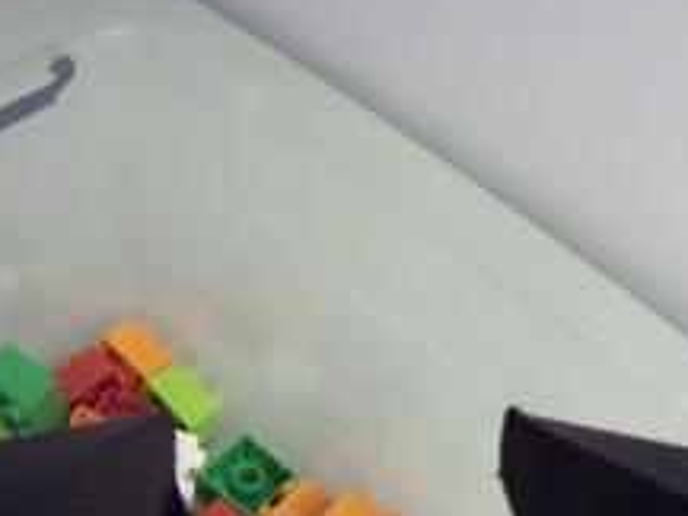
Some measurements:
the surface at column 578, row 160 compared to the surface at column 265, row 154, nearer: the surface at column 265, row 154
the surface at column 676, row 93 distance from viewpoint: 15.2 inches
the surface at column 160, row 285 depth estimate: 12.2 inches
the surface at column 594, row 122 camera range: 17.1 inches
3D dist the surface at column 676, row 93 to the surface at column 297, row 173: 10.5 inches
